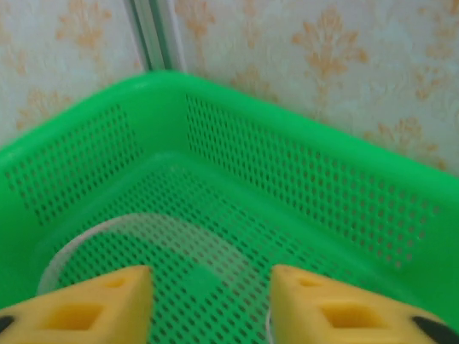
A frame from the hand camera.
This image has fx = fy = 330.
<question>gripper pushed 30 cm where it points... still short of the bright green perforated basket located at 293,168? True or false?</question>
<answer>false</answer>
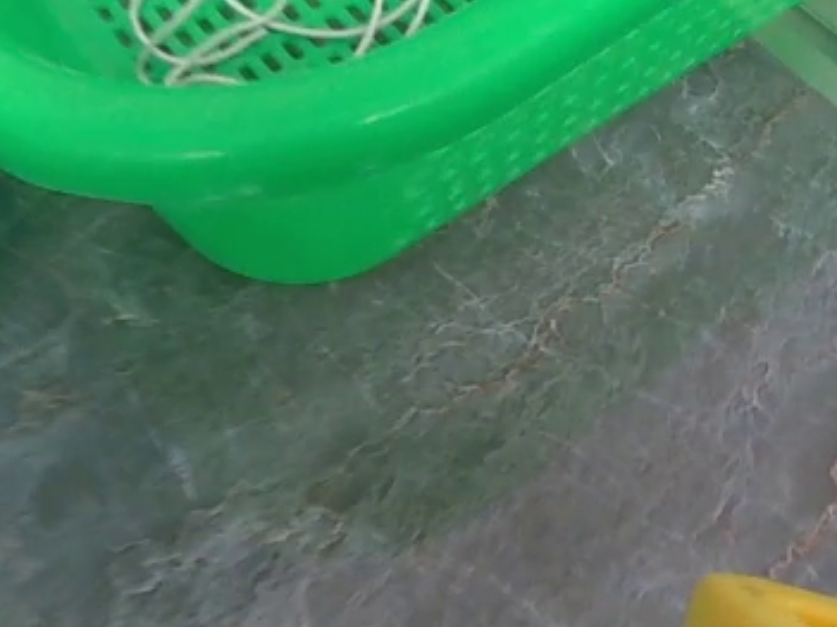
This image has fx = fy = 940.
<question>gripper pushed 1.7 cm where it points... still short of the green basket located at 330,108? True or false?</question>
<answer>true</answer>
